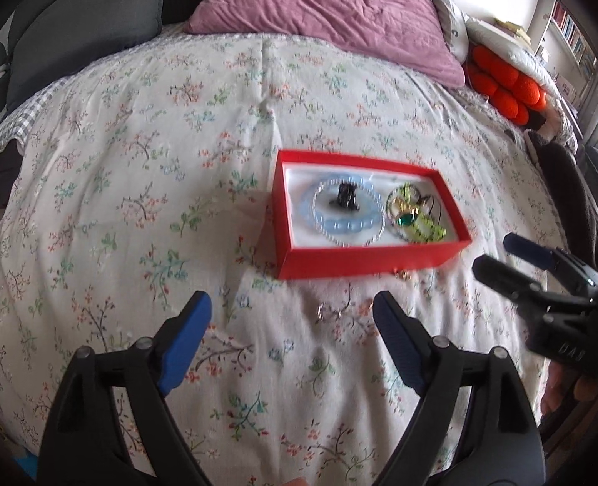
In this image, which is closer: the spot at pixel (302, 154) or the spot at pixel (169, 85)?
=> spot at pixel (302, 154)
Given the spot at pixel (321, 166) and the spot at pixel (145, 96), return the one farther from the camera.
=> spot at pixel (145, 96)
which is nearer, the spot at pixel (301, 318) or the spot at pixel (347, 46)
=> spot at pixel (301, 318)
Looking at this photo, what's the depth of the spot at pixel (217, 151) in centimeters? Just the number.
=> 23.2
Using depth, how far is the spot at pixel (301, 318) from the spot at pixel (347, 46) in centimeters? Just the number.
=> 60.8
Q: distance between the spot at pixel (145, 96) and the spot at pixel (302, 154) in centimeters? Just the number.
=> 28.1
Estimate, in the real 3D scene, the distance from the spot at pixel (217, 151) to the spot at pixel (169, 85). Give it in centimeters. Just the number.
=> 17.2
